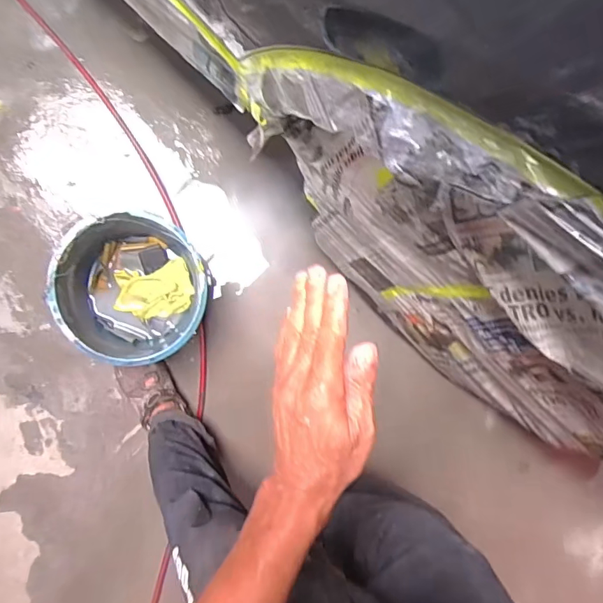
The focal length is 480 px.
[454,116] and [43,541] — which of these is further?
[43,541]

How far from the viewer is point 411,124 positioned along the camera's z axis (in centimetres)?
38.5

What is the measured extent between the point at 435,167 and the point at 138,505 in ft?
3.47

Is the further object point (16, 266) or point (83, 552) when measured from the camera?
point (83, 552)

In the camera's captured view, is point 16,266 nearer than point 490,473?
Yes

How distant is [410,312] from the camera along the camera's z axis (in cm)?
89.7

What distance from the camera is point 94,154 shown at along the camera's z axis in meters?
1.02

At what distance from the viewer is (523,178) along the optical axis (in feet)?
1.12

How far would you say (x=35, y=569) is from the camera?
106.7 cm

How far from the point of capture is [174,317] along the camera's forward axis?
98.1 centimetres

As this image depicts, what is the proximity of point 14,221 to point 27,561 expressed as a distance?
0.79m

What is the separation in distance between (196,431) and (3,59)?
89.1 cm

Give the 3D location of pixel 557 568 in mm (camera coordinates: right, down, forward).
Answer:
(637, 669, 1221)

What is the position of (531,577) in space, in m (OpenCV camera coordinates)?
(0.561, 0.678, 1.189)

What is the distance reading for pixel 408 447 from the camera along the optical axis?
119.0 centimetres

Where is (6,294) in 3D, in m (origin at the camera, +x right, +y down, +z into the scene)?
(-0.622, -0.015, 0.971)

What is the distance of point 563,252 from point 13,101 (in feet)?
3.60

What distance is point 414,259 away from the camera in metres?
0.67

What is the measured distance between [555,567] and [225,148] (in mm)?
1299

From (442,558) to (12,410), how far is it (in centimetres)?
93.7

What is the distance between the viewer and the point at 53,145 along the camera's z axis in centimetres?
100.6

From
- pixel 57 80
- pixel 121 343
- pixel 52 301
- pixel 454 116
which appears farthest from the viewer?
pixel 57 80

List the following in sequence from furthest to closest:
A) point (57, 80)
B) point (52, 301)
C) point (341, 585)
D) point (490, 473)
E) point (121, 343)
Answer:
point (490, 473)
point (57, 80)
point (121, 343)
point (52, 301)
point (341, 585)
